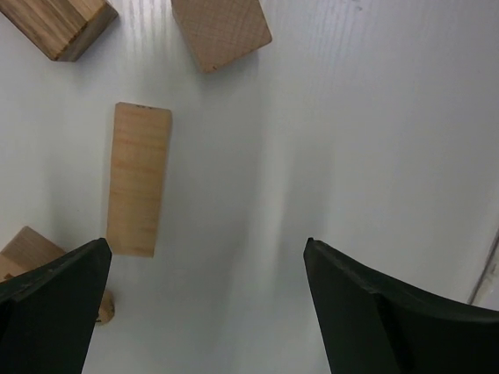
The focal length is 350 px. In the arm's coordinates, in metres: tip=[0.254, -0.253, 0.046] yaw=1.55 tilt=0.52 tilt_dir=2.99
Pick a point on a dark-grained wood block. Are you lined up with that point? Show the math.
Dark-grained wood block: pixel (62, 25)
Where the gripper would land: (202, 214)
Offset right in the picture ≈ -0.049 m
Offset up in the picture ≈ 0.089 m
Picture right, in the arm's axes = (cos(yaw), sin(yaw)) = (cos(1.55), sin(1.55)) = (0.021, 1.000)
Picture up, in the arm's axes = (-sin(yaw), cos(yaw)) = (-1.000, 0.021)
Move = offset right × picture right + offset up × picture up = -0.049 × (0.021, 1.000) + 0.089 × (-1.000, 0.021) = (-0.090, -0.047) m
New position = tip + move = (0.254, -0.253) + (-0.090, -0.047) = (0.164, -0.300) m
Distance to move = √((-0.090)² + (-0.047)²) = 0.102 m
Lined up (within 0.02 m)? 0.102 ≥ 0.02, so no
